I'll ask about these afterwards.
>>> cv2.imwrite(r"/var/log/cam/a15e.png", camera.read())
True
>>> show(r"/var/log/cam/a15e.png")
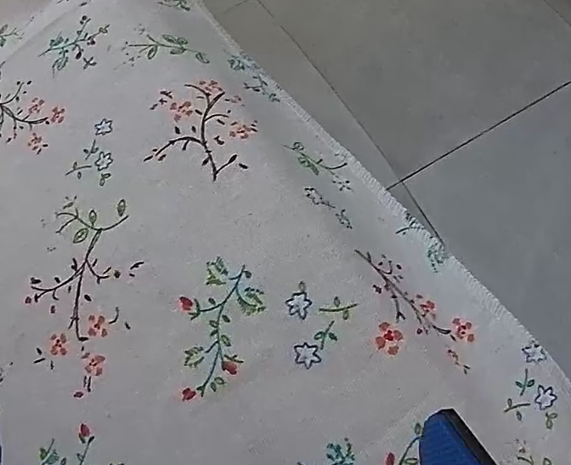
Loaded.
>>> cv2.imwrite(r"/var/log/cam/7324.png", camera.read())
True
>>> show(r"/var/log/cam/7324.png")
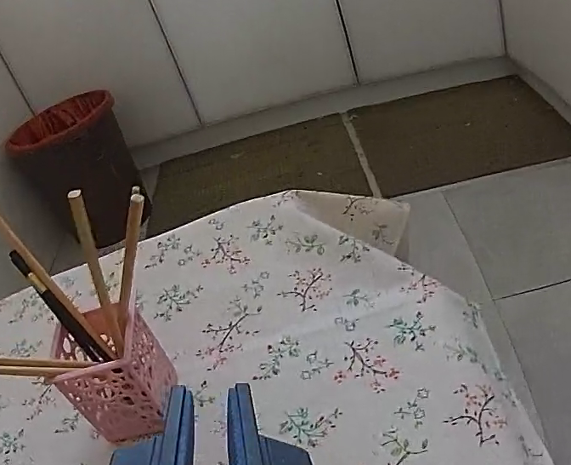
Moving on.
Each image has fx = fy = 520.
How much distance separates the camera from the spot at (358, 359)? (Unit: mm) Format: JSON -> {"answer_mm": 431}
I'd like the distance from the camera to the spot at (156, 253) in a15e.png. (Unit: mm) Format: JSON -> {"answer_mm": 205}
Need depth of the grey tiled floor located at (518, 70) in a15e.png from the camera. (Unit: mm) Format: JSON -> {"answer_mm": 499}
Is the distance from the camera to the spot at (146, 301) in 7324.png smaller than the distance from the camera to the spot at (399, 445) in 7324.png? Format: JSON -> {"answer": false}
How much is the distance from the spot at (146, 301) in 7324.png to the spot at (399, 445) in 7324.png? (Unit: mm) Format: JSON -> {"answer_mm": 312}
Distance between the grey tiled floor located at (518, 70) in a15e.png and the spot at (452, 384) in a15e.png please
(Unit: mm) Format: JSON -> {"answer_mm": 441}
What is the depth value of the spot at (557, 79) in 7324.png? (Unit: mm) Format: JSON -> {"answer_mm": 977}
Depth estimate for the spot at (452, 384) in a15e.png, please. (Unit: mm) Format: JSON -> {"answer_mm": 170}
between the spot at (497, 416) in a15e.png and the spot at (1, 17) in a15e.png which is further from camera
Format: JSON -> {"answer": "spot at (1, 17) in a15e.png"}
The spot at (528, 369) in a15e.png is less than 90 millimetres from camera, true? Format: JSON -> {"answer": false}
